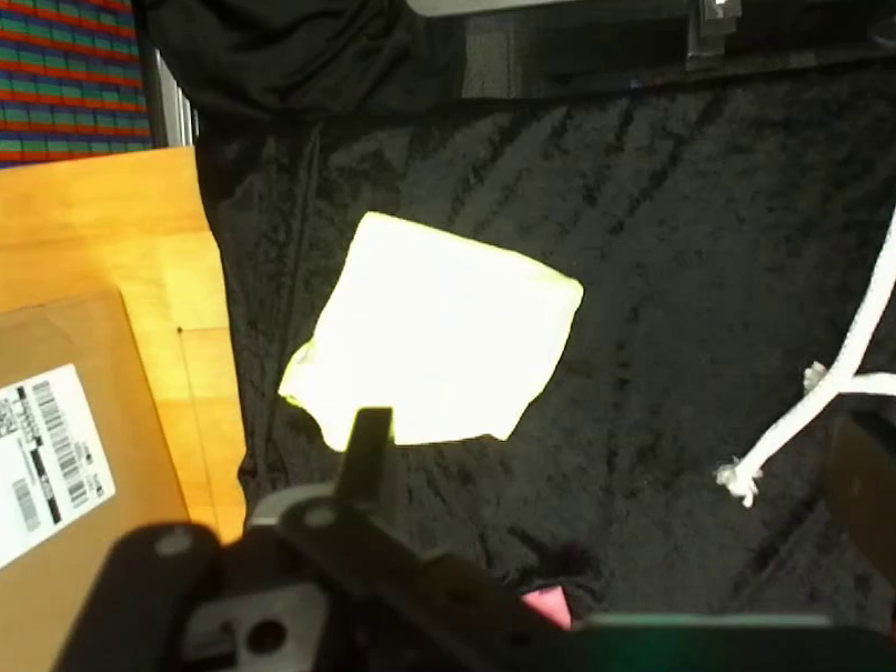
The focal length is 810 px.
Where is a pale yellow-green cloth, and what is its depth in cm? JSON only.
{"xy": [436, 343], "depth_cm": 58.9}
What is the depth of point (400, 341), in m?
0.595
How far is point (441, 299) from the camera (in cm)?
58.2
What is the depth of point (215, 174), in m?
0.621
